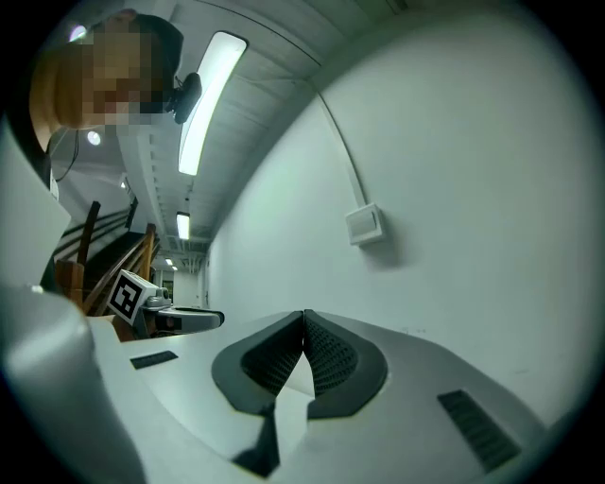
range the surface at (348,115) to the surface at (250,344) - 69.8 centimetres
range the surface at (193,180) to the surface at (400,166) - 223.5 centimetres
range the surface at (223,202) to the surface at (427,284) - 261.5 centimetres
